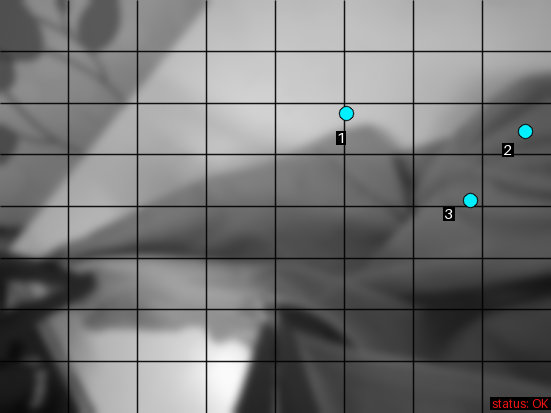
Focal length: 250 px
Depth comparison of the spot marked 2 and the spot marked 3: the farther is the spot marked 3.
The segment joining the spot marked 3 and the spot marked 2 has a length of 54 mm.
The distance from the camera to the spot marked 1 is 328 mm.
